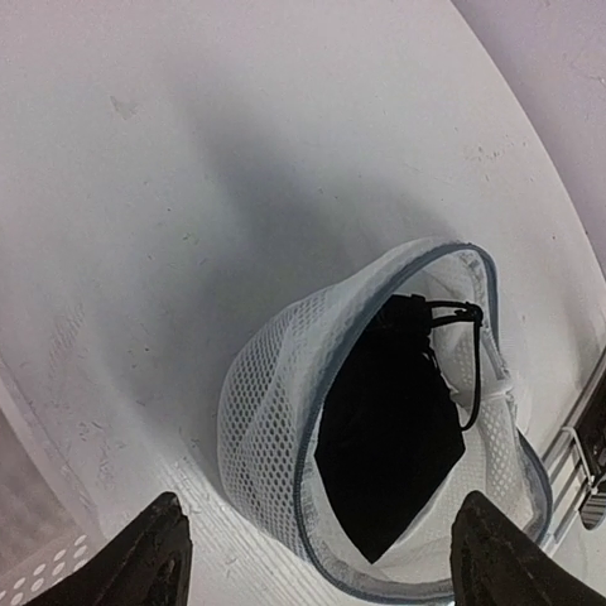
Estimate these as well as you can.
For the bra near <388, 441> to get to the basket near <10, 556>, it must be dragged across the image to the left.
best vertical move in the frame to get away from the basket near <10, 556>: up
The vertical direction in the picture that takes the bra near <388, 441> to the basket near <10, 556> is down.
